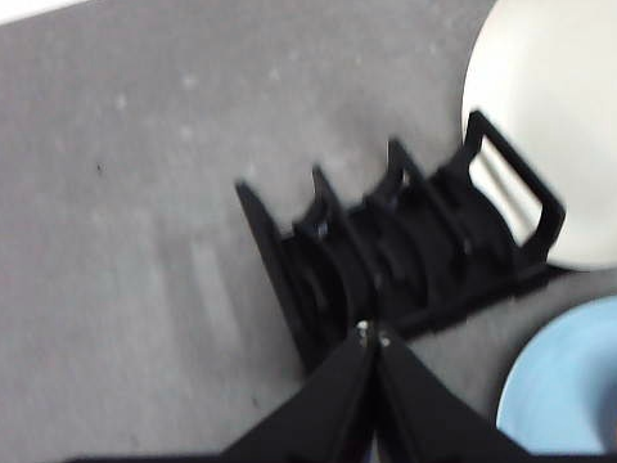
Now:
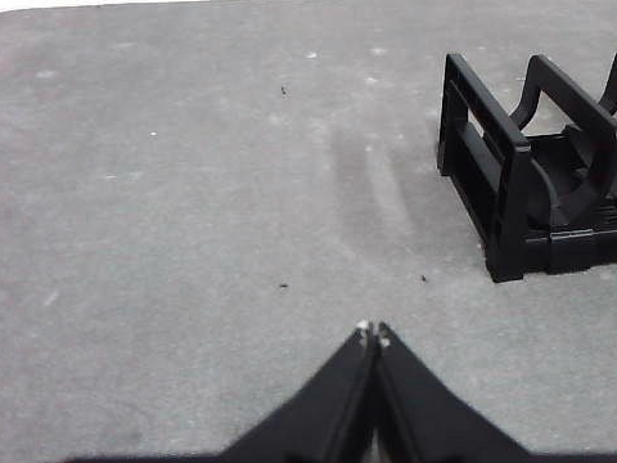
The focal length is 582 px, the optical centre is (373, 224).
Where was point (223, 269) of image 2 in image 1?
[79, 437]
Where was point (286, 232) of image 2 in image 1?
[128, 375]
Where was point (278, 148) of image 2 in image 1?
[106, 260]
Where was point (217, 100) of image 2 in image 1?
[34, 201]
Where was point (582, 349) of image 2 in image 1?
hidden
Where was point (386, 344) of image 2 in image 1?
on the gripper
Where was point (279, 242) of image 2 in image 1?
[124, 390]
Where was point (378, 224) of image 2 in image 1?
[211, 343]
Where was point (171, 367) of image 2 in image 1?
out of view
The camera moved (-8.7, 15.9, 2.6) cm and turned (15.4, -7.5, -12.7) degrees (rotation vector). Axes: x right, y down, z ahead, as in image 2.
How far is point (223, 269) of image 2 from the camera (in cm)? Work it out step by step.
In image 1: (79, 437)
Lens distortion: small
Corrected for the turn = (79, 437) rotated by (-15.4, 7.5, 12.7) degrees = (80, 545)
Parallax in y = 545 − 269 = 276 px
Pixels from centre = 545 − 224 = 321 px
Depth = (focal length × move down − pixels from centre × move ahead) ÷ parallax = (582 × 15.9 − 321 × 2.6) ÷ 276 = (9253.8 − 834.6) ÷ 276 = 8419.2 ÷ 276 = 30.5 cm
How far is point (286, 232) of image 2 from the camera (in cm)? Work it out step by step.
In image 1: (128, 375)
Lens distortion: small
Corrected for the turn = (128, 375) rotated by (-15.4, 7.5, 12.7) degrees = (148, 490)
Parallax in y = 490 − 232 = 258 px
Pixels from centre = 490 − 224 = 266 px
Depth = (focal length × move down − pixels from centre × move ahead) ÷ parallax = (582 × 15.9 − 266 × 2.6) ÷ 258 = (9253.8 − 691.6) ÷ 258 = 8562.2 ÷ 258 = 33.2 cm
